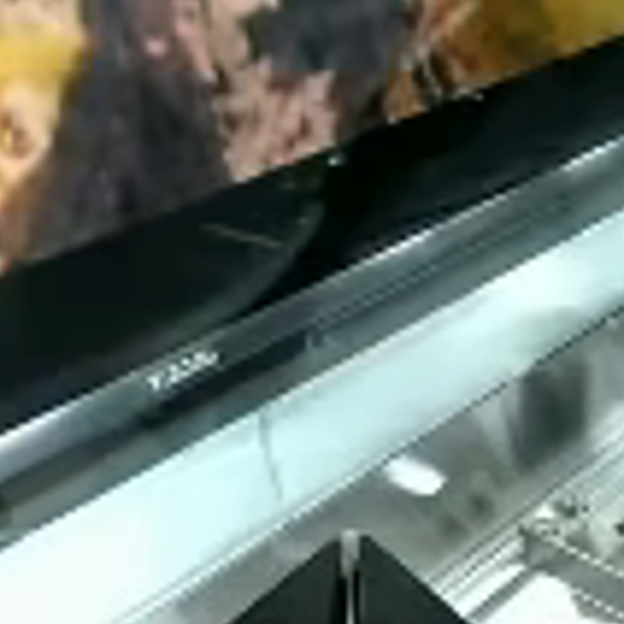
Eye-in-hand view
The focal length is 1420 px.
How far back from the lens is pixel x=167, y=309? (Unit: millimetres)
445 millimetres
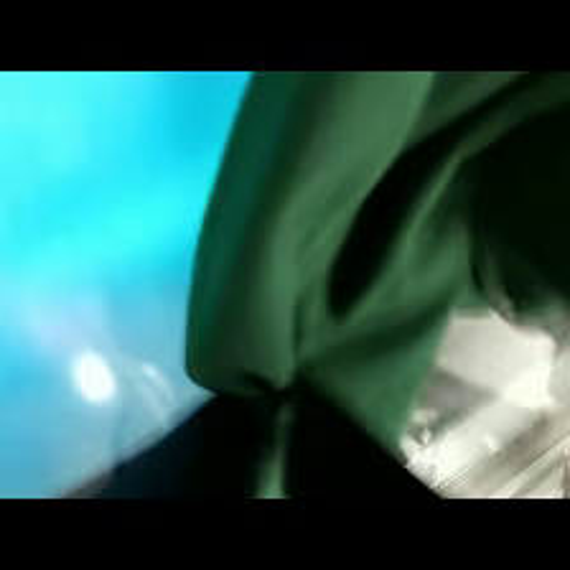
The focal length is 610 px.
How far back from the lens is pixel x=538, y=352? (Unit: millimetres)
304 millimetres
